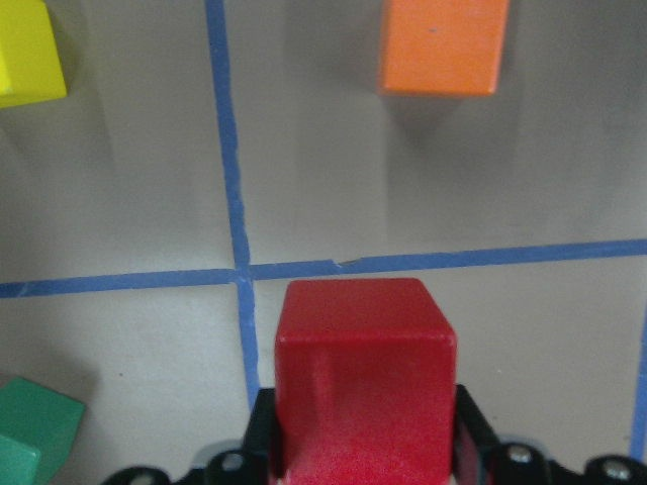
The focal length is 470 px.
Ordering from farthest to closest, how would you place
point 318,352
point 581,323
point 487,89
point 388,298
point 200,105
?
1. point 581,323
2. point 200,105
3. point 487,89
4. point 388,298
5. point 318,352

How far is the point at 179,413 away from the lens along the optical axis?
0.308m

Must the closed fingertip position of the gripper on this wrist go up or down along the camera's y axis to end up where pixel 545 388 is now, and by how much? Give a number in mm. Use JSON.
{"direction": "down", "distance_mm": 34}

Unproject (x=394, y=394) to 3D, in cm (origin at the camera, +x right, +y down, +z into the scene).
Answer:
(1.9, 4.3, 13.3)

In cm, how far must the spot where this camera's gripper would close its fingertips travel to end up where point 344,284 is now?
4.4

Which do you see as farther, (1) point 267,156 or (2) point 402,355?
(1) point 267,156

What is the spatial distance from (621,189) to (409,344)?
0.202 meters

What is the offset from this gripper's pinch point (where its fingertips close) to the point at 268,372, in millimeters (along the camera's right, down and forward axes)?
(-48, 25, 138)

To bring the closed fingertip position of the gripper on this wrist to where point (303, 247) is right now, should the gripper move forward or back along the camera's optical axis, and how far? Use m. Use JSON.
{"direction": "forward", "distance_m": 0.116}

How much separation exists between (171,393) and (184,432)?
30 millimetres

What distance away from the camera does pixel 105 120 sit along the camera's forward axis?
10.27 inches

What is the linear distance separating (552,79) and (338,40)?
11.5 centimetres

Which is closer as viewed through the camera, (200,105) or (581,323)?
(200,105)

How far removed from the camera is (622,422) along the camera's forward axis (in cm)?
30.0

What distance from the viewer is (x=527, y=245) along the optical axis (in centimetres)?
27.2

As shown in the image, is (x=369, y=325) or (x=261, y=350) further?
(x=261, y=350)

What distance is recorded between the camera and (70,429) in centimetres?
29.6

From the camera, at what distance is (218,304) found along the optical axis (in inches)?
11.31

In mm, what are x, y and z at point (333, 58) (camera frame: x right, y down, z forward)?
(4, -98, 249)

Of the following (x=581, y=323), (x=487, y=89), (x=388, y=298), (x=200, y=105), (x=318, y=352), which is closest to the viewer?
(x=318, y=352)

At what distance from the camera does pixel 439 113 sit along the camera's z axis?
0.834ft

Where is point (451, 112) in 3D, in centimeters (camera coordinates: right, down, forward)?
(6.8, -7.0, 25.4)

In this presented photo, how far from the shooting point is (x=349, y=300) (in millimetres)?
155

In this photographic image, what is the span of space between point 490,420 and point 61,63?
0.331m

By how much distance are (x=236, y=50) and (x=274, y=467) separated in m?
0.205

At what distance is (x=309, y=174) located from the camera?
0.870 feet

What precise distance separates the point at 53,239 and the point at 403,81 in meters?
0.221
